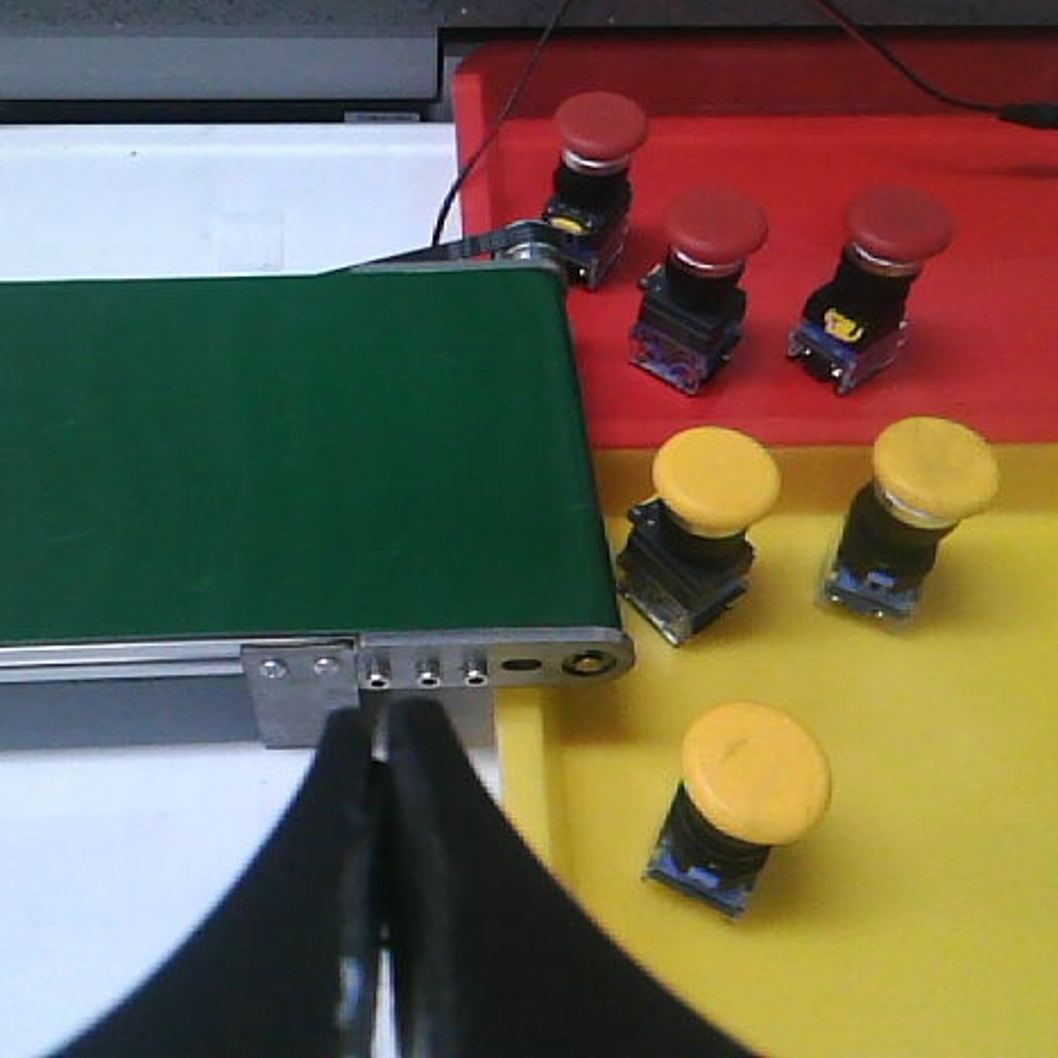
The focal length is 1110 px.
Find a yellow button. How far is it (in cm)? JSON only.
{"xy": [755, 769], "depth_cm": 28.6}
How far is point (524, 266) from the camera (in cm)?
40.7
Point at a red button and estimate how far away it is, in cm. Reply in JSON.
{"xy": [900, 225], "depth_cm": 40.4}
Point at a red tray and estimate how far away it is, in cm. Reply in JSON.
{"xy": [794, 123], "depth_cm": 56.4}
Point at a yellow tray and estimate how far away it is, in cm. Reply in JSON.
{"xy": [941, 916], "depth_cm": 33.4}
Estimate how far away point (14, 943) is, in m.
0.339
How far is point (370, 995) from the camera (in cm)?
7.0
